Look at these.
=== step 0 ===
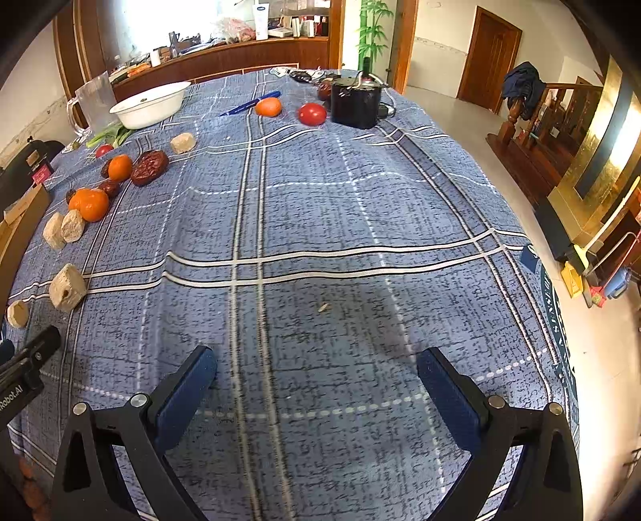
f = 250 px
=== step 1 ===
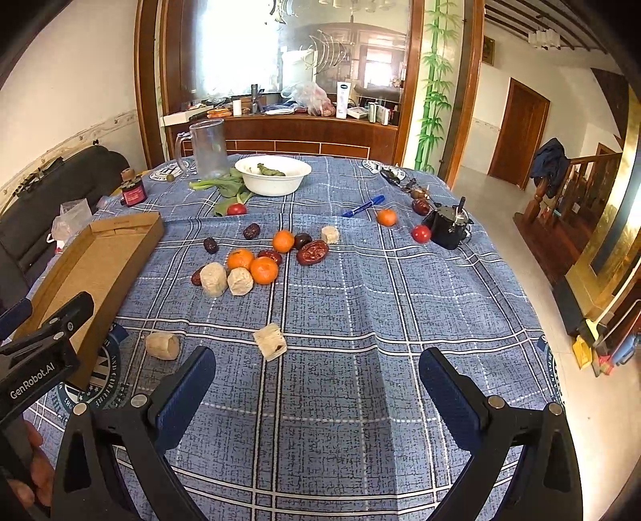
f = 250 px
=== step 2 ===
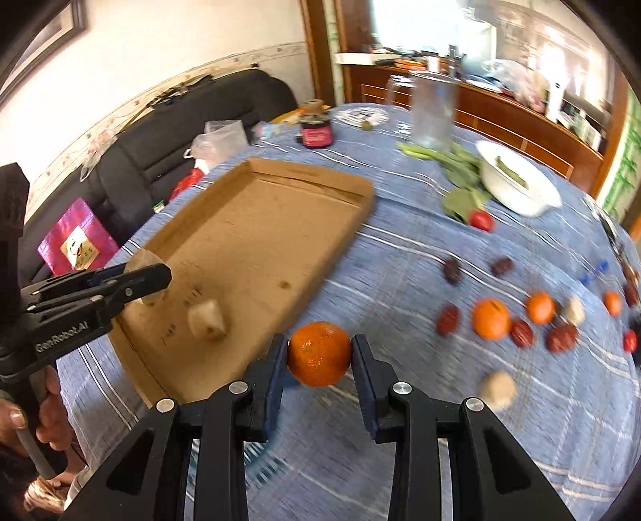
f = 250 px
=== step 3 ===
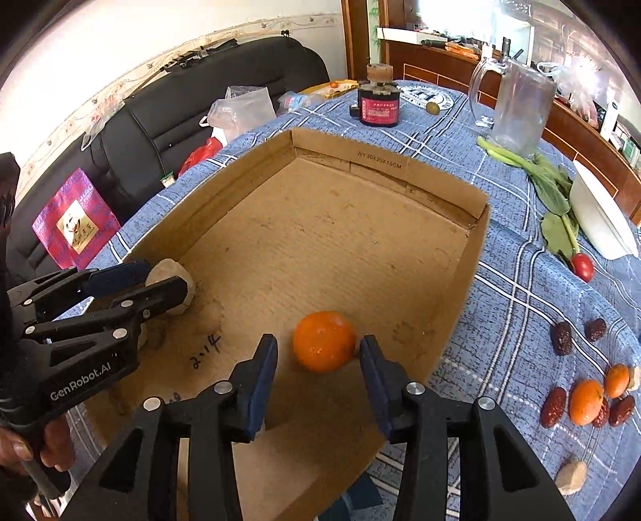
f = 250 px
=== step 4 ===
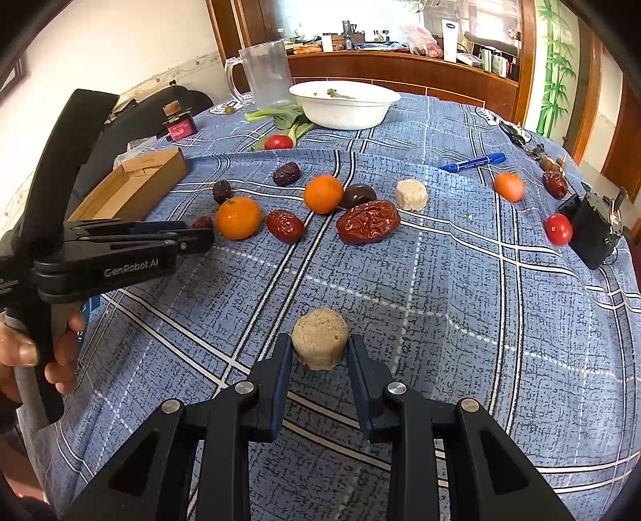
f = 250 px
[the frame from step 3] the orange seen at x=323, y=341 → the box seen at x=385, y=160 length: 16 cm
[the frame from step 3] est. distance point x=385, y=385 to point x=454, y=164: 25 cm
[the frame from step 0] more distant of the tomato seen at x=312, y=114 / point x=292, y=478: the tomato seen at x=312, y=114
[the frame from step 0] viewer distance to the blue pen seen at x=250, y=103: 28 cm
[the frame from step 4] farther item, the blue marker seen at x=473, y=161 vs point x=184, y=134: point x=184, y=134
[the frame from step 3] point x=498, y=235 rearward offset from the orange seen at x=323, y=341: 5 cm
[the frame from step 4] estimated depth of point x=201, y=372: 13 cm
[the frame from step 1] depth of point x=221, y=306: 26 cm
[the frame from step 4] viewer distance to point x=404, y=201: 18 cm
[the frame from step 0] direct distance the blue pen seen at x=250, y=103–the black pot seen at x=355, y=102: 17 cm
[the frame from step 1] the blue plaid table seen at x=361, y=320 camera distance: 26 cm
